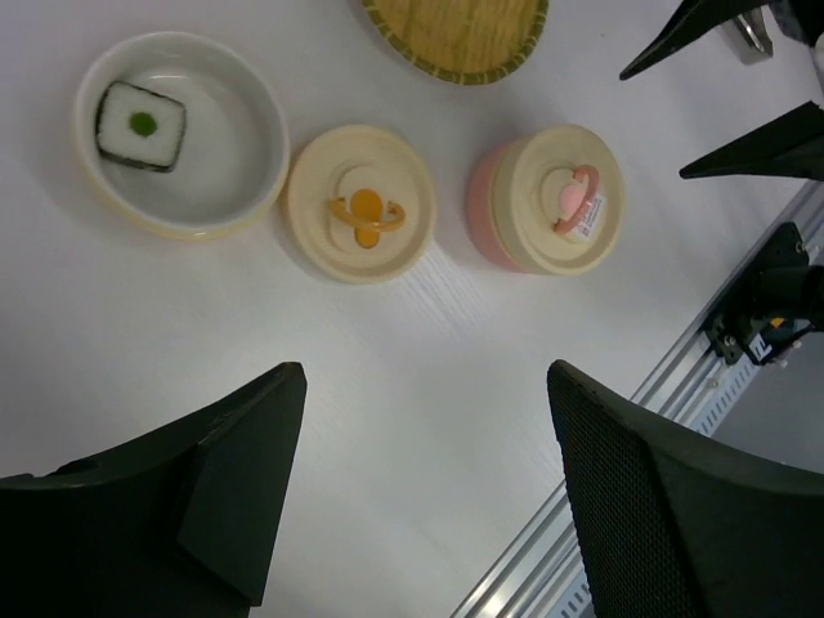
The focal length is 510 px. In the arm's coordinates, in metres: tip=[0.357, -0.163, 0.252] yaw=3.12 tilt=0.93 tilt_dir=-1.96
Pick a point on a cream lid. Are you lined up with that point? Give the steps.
Cream lid: at (362, 211)
Where the gripper would land if lowered vertically: (284, 328)
Error right in the image ≈ 0.052 m
Error up in the image ≈ 0.083 m
Image right, in the arm's axes = (cos(yaw), sin(yaw)) = (cos(3.12), sin(3.12)) = (-1.000, 0.022)
Image up, in the arm's axes = (-sin(yaw), cos(yaw)) = (-0.022, -1.000)
Move = error right * image right + error up * image up = 0.052 * (-1.000, 0.022) + 0.083 * (-0.022, -1.000) = (-0.054, -0.082) m
Target = tip + move = (0.357, -0.163) + (-0.054, -0.082) = (0.303, -0.245) m
Distance to move = sqrt((-0.054)^2 + (-0.082)^2) = 0.098 m
Lined up (within 0.02 m)? 0.098 >= 0.02, so no
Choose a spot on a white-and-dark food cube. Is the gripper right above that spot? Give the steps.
White-and-dark food cube: at (142, 122)
Where the gripper would land if lowered vertically: (284, 328)
Error right in the image ≈ -0.087 m
Error up in the image ≈ 0.122 m
Image right, in the arm's axes = (cos(yaw), sin(yaw)) = (cos(3.12), sin(3.12)) = (-1.000, 0.022)
Image up, in the arm's axes = (-sin(yaw), cos(yaw)) = (-0.022, -1.000)
Move = error right * image right + error up * image up = -0.087 * (-1.000, 0.022) + 0.122 * (-0.022, -1.000) = (0.084, -0.124) m
Target = tip + move = (0.357, -0.163) + (0.084, -0.124) = (0.441, -0.287) m
Distance to move = sqrt(0.084^2 + (-0.124)^2) = 0.150 m
Lined up (within 0.02 m)? 0.150 >= 0.02, so no
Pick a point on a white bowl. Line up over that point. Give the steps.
White bowl: at (227, 179)
Where the gripper would land if lowered vertically: (284, 328)
Error right in the image ≈ -0.039 m
Error up in the image ≈ 0.100 m
Image right, in the arm's axes = (cos(yaw), sin(yaw)) = (cos(3.12), sin(3.12)) = (-1.000, 0.022)
Image up, in the arm's axes = (-sin(yaw), cos(yaw)) = (-0.022, -1.000)
Move = error right * image right + error up * image up = -0.039 * (-1.000, 0.022) + 0.100 * (-0.022, -1.000) = (0.037, -0.101) m
Target = tip + move = (0.357, -0.163) + (0.037, -0.101) = (0.394, -0.264) m
Distance to move = sqrt(0.037^2 + (-0.101)^2) = 0.108 m
Lined up to begin with (within 0.02 m)? 0.108 >= 0.02, so no
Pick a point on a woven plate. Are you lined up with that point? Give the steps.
Woven plate: at (465, 41)
Where the gripper would land if lowered vertically: (284, 328)
Error right in the image ≈ 0.140 m
Error up in the image ≈ 0.225 m
Image right, in the arm's axes = (cos(yaw), sin(yaw)) = (cos(3.12), sin(3.12)) = (-1.000, 0.022)
Image up, in the arm's axes = (-sin(yaw), cos(yaw)) = (-0.022, -1.000)
Move = error right * image right + error up * image up = 0.140 * (-1.000, 0.022) + 0.225 * (-0.022, -1.000) = (-0.145, -0.222) m
Target = tip + move = (0.357, -0.163) + (-0.145, -0.222) = (0.212, -0.385) m
Distance to move = sqrt((-0.145)^2 + (-0.222)^2) = 0.265 m
Lined up (within 0.02 m)? 0.265 >= 0.02, so no
